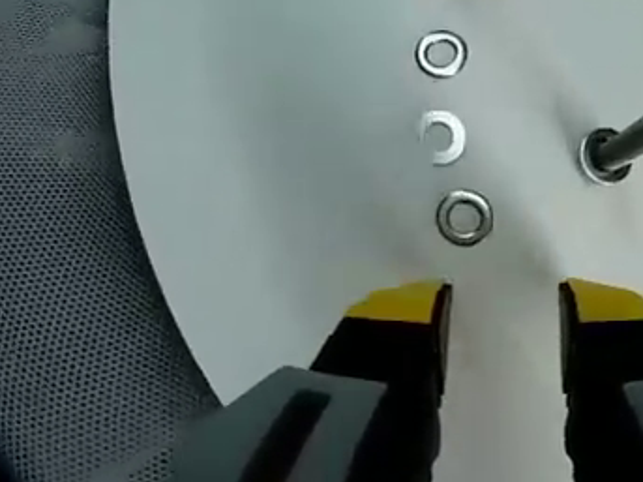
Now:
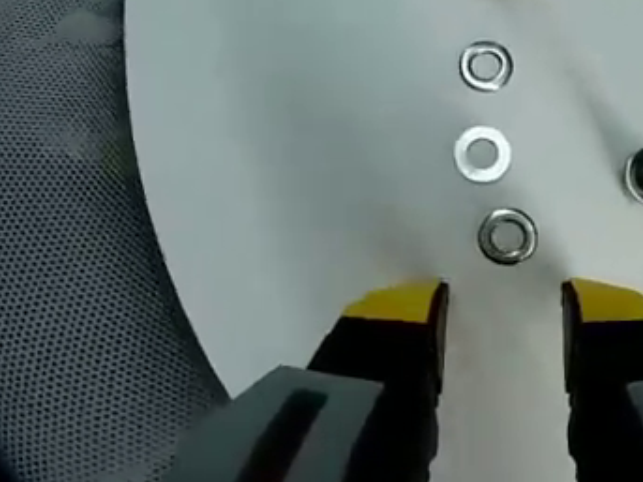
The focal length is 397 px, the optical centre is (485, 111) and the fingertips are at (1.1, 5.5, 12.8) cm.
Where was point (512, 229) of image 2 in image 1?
[468, 210]
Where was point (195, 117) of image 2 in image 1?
[176, 118]
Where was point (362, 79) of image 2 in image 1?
[327, 73]
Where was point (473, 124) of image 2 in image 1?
[429, 109]
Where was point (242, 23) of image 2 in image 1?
[218, 25]
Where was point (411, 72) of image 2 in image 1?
[371, 63]
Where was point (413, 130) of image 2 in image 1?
[373, 118]
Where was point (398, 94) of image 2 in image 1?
[359, 85]
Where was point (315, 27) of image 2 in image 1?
[284, 25]
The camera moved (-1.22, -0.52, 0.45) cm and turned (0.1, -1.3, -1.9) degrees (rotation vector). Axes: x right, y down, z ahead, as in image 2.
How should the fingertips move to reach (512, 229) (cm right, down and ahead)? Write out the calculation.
In image 1: (468, 210)
Lens distortion: small
Without the rotation = (468, 210) rotated by (-0.1, 1.3, 1.9) degrees = (474, 210)
Disparity in x = 474 - 512 = -38 px
Pixels from centre = 474 - 485 = -11 px
Depth = (focal length * move right - pixels from centre * move ahead) / disparity = (397 * (-1.22) - (-11) * 0.45) / (-38) = (-484.34 - (-4.95)) / (-38) = -479.39 / (-38) = 12.6 cm
Right of the camera ≈ 0.9 cm
Down from the camera ≈ 3.9 cm
From the fingertips = (right, down, depth) - fingertips = (0.9, 3.9, 12.6) - (1.1, 5.5, 12.8) = (-0.2, -1.6, -0.2) cm
Between the fingers? maybe
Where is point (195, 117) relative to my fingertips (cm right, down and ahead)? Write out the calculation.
In image 1: (176, 118)
Lens distortion: too large to triangulate
Depth ≈ 13.6 cm
Right of the camera ≈ -12.4 cm
Down from the camera ≈ 0.2 cm
From the fingertips = (right, down, depth) - fingertips = (-12.4, 0.2, 13.6) - (1.1, 5.5, 12.8) = (-13.5, -5.3, 0.8) cm
Between the fingers? no
